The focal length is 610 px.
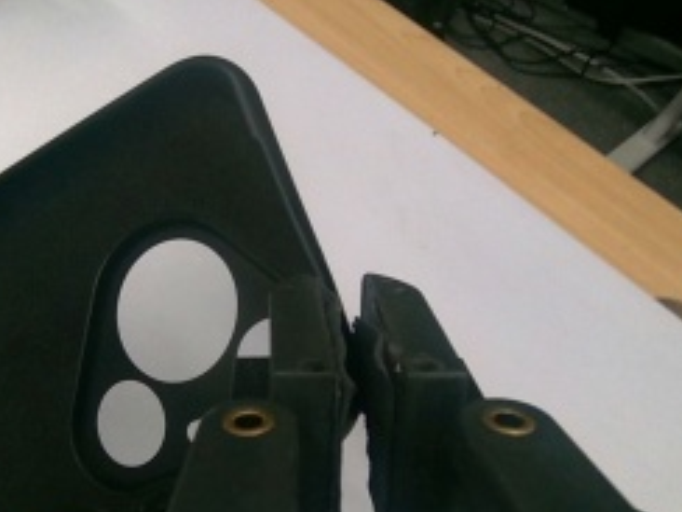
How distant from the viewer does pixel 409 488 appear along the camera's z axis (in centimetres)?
7.5

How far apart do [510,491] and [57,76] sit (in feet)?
0.913

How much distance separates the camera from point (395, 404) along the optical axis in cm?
7.5

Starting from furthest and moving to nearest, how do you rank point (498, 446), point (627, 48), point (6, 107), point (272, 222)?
point (627, 48) > point (6, 107) > point (272, 222) > point (498, 446)

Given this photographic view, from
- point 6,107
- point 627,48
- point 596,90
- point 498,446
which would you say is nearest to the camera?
point 498,446

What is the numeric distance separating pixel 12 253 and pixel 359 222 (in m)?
0.168

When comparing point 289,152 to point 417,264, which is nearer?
point 417,264

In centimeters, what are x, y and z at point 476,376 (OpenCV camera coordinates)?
(5.0, 4.5, 23.0)

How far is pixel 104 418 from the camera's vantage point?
0.100 meters

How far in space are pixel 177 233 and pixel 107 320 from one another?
21mm

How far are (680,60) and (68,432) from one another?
6.786 feet

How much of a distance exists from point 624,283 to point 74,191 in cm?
24.5

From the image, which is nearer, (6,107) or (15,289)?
(15,289)

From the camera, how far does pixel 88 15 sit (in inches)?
11.90

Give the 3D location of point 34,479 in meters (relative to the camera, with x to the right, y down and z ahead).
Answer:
(-0.054, 0.040, 0.101)

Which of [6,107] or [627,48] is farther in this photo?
[627,48]

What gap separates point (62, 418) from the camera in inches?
3.98

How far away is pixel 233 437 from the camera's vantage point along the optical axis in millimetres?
63

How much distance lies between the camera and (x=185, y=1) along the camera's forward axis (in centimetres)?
32.8

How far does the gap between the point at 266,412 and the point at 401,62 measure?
336mm

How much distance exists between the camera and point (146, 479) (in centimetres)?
9.4

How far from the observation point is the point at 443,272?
257 mm

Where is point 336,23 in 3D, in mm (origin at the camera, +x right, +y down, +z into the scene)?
(-4, -141, 380)
